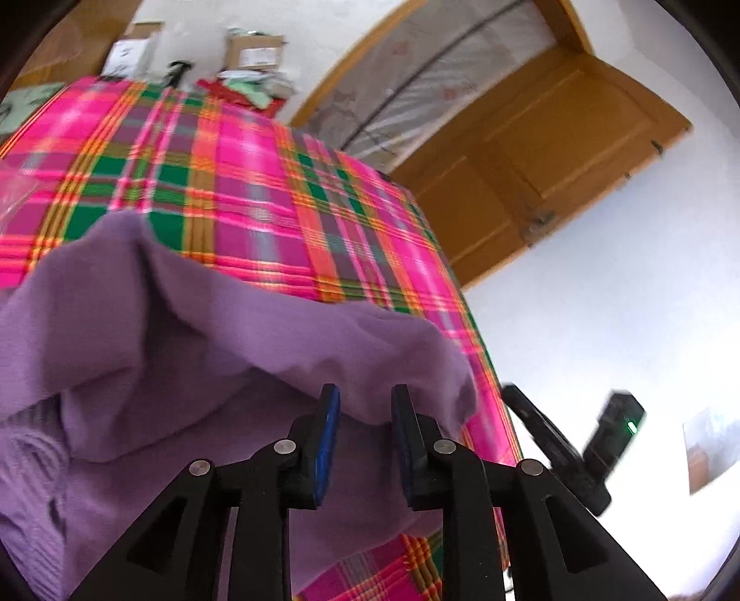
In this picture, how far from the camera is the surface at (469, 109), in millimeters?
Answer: Looks like 1325 millimeters.
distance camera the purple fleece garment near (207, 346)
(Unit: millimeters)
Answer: The depth is 142 millimeters.
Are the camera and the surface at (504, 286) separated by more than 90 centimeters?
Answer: yes
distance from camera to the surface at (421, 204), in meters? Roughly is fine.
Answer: The camera is 1.50 meters from the surface at (421, 204).
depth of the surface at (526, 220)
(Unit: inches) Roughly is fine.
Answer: Somewhere near 40 inches.
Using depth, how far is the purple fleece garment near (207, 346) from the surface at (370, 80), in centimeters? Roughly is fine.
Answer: Close to 163 centimeters.
